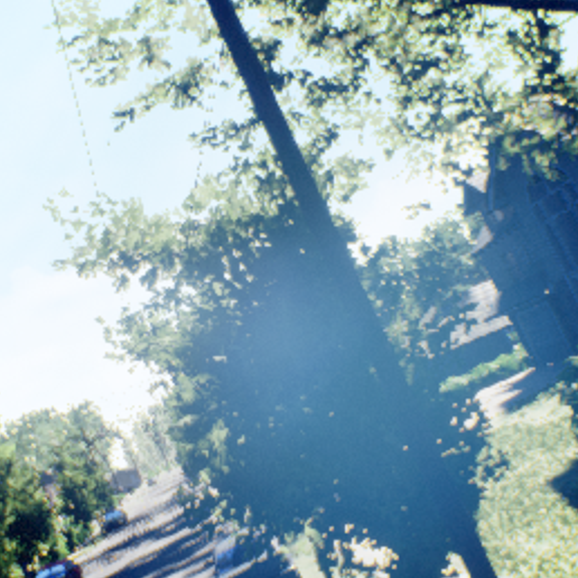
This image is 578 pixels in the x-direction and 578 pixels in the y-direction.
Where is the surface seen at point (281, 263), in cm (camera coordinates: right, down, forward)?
(-13, -28, 827)

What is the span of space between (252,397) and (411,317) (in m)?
2.29

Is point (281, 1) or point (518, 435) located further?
point (518, 435)

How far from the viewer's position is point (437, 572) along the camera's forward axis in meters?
7.35

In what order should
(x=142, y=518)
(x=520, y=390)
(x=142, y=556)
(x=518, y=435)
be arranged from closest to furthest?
(x=518, y=435)
(x=520, y=390)
(x=142, y=556)
(x=142, y=518)

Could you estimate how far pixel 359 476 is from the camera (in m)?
8.27

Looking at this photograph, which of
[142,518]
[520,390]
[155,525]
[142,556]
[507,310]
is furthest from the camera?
[142,518]

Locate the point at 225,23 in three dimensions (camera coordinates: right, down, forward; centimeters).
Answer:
(-61, -240, 661)

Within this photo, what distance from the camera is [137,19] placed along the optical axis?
481 inches

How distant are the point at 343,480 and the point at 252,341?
6.29 feet

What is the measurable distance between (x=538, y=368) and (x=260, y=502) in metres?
32.7

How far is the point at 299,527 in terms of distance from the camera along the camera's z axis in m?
8.26

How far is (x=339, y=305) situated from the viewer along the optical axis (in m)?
7.93

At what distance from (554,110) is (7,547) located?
25.9 meters

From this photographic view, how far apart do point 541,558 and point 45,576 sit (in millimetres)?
25394

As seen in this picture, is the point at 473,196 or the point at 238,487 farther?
the point at 473,196

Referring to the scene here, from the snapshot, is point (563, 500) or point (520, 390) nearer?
point (563, 500)

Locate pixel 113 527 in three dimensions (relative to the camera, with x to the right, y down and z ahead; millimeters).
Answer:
(-15483, 20932, 60408)

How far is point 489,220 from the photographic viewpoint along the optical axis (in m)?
40.0

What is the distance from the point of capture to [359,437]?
8225 millimetres

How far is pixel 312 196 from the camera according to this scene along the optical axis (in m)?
6.34

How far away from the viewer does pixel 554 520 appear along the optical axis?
14708 mm

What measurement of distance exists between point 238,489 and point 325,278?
267 centimetres
